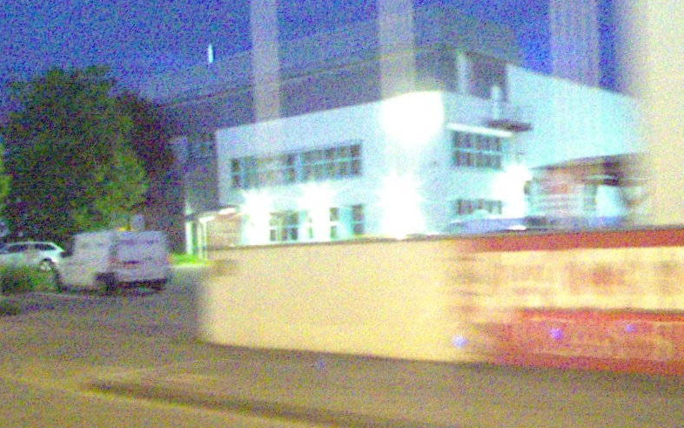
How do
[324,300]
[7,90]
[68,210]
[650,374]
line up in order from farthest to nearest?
[7,90] → [68,210] → [324,300] → [650,374]

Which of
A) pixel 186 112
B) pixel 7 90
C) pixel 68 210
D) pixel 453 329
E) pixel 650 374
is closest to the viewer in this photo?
pixel 650 374

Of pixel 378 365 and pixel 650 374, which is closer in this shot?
pixel 650 374

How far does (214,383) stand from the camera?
1033 centimetres

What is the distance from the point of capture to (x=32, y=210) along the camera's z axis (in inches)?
2027

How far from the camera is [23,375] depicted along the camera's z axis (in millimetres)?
12904

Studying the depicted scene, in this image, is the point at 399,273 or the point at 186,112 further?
the point at 186,112

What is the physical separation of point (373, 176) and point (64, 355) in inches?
1371

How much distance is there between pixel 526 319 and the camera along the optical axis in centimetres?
926

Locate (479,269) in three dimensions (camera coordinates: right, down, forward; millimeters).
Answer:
(1560, 607, 9692)

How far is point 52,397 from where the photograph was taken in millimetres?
10951

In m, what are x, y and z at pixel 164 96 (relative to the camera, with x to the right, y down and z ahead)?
(-12.14, -7.91, 61.96)

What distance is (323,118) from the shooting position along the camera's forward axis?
2011 inches

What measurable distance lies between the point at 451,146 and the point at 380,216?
5.58 meters

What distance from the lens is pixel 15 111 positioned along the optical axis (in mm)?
53609

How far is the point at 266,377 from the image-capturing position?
1060 centimetres

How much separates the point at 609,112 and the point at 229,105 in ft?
85.5

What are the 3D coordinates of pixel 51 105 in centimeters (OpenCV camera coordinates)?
(-1569, -569, 4915)

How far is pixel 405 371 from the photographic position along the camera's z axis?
1027 cm

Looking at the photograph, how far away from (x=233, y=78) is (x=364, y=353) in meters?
47.3

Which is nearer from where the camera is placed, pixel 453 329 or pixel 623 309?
pixel 623 309

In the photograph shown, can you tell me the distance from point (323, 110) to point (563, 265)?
42894mm

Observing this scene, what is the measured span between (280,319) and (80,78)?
4316cm
